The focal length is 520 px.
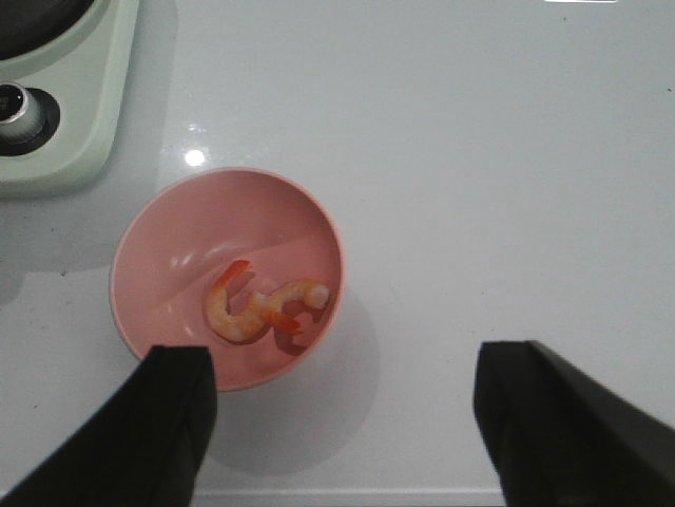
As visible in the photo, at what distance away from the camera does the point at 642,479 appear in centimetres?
6.9

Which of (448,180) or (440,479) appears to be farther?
(448,180)

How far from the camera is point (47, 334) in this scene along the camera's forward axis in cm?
34.9

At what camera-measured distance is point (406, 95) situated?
1.385 ft

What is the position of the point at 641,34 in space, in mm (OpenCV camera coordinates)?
(263, -177, 448)

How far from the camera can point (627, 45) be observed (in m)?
0.443

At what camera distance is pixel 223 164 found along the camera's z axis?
1.304 feet

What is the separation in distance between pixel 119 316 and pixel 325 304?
0.389 feet

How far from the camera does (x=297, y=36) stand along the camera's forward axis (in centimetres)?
44.4

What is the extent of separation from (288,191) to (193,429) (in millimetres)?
246

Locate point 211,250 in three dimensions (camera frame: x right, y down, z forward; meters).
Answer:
(-0.084, 0.007, 0.357)

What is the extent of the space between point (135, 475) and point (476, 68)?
42.5cm

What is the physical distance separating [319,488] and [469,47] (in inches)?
14.12

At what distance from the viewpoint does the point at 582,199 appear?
1.273 ft

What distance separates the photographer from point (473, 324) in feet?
1.154

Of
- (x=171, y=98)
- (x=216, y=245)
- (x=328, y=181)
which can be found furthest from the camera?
(x=171, y=98)

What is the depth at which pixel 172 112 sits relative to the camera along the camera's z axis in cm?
41.3

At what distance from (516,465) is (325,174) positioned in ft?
1.043

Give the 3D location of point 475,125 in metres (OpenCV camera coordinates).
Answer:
(0.111, -0.092, 0.412)

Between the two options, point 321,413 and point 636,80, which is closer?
point 321,413

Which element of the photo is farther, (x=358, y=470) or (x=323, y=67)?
(x=323, y=67)

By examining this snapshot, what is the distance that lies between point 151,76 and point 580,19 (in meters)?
0.367

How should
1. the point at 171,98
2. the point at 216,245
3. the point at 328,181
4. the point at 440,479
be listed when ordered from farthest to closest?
1. the point at 171,98
2. the point at 328,181
3. the point at 216,245
4. the point at 440,479
